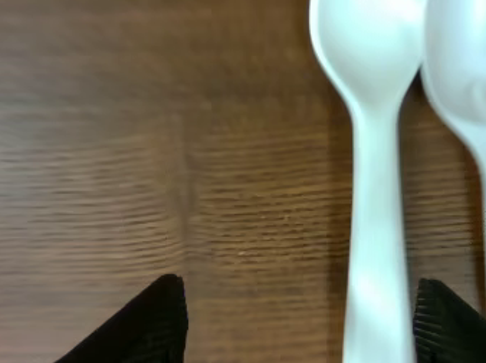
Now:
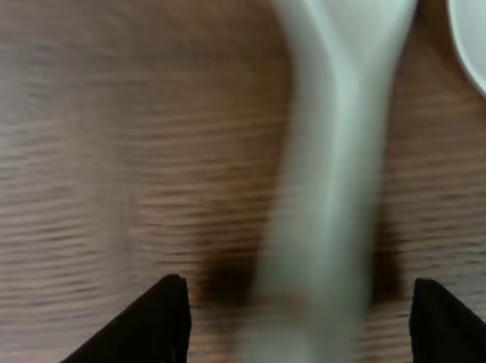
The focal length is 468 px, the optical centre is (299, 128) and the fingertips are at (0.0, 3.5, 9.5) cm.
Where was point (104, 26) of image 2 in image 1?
[180, 72]
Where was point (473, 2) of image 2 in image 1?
[440, 61]
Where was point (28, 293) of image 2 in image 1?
[113, 263]
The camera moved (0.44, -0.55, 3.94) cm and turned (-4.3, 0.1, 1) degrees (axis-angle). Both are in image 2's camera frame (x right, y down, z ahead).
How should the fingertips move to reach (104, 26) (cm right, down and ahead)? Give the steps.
In image 1: (180, 72)
Lens distortion: small
With the camera's turn undone = (180, 72) rotated by (4.3, -0.1, -1) degrees = (176, 38)
Disparity in x = 176 - 104 = 72 px
Pixels from centre = 176 - 299 = -123 px
Depth = (focal length * move right - pixels from centre * move ahead) / disparity = (468 * 0.44 - (-123) * 3.94) / 72 = (205.92 - (-484.62)) / 72 = 690.54 / 72 = 9.6 cm
Right of the camera = (x - centre x) * depth / focal length = (104 - 299) * 9.6 / 468 = -4.0 cm
Down from the camera = (y - centre y) * depth / focal length = (26 - 128) * 9.6 / 468 = -2.1 cm
Offset = (right, down, depth) - fingertips = (-4.0, -2.1, 9.6) - (0.0, 3.5, 9.5) = (-4.0, -5.6, 0.1) cm
If I closed now, would that point be between the fingertips? no
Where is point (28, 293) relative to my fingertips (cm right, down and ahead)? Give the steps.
In image 1: (113, 263)
Lens distortion: small
With the camera's turn undone = (113, 263) rotated by (4.3, -0.1, -1) degrees = (118, 229)
Disparity in x = 118 - 28 = 90 px
Pixels from centre = 118 - 299 = -181 px
Depth = (focal length * move right - pixels from centre * move ahead) / disparity = (468 * 0.44 - (-181) * 3.94) / 90 = (205.92 - (-713.14)) / 90 = 919.06 / 90 = 10.2 cm
Right of the camera = (x - centre x) * depth / focal length = (28 - 299) * 10.2 / 468 = -5.9 cm
Down from the camera = (y - centre y) * depth / focal length = (293 - 128) * 10.2 / 468 = 3.6 cm
Offset = (right, down, depth) - fingertips = (-5.9, 3.6, 10.2) - (0.0, 3.5, 9.5) = (-5.9, 0.1, 0.7) cm
If I closed now, would that point be between the fingertips? no
